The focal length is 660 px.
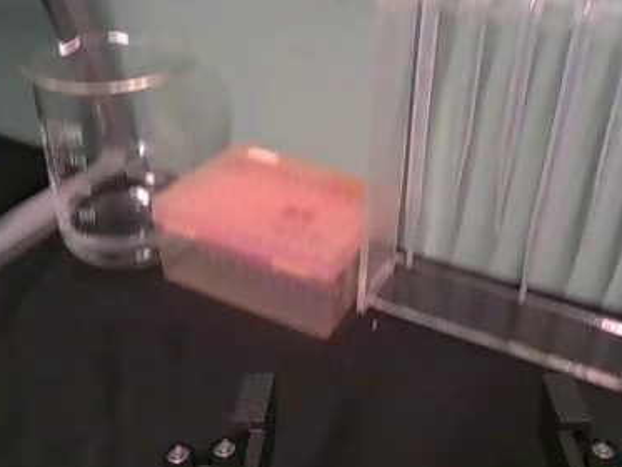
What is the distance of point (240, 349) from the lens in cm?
35.4

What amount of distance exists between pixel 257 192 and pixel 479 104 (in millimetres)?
136

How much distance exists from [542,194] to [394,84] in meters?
0.10

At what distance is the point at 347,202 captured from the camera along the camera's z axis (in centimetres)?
37.8

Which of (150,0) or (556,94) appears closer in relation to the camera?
(556,94)

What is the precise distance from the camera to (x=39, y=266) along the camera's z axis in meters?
0.41

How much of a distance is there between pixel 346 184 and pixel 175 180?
10.0 centimetres

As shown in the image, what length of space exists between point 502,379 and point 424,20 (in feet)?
0.62

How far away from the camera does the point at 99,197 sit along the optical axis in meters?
0.38

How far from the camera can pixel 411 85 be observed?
14.03 inches

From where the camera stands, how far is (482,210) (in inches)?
15.07

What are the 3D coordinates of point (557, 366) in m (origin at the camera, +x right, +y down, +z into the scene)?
(0.130, 0.070, 0.338)

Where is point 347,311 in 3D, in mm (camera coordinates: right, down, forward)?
(21, 43, 372)

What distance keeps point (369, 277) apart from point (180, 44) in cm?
18.2

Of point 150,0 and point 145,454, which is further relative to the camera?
point 150,0

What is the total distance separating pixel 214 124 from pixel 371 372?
0.20 m

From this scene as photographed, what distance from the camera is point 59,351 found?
35.2 cm

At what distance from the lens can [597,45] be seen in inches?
11.93

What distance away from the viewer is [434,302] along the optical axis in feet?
1.25

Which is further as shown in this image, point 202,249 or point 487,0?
point 202,249

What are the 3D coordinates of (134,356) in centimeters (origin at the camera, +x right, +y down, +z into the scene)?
(-8.9, 6.2, 35.0)
